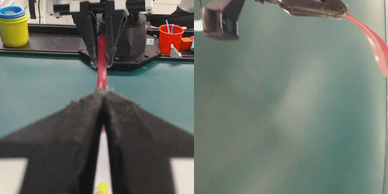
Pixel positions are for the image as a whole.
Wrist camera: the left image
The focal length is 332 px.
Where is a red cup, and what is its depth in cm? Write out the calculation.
Position in the image: (171, 38)
Edge pixels: (158, 39), (181, 39)
Size in pixels = 181 - 158 = 23 px
True size ≈ 5.4 cm
Depth = focal length × true size / size in pixels = 332 × 5.4 / 23 = 77.9 cm
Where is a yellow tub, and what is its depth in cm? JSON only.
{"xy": [13, 28], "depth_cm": 78.8}
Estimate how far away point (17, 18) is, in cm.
78.4
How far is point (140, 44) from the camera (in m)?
0.761
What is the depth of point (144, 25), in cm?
74.5
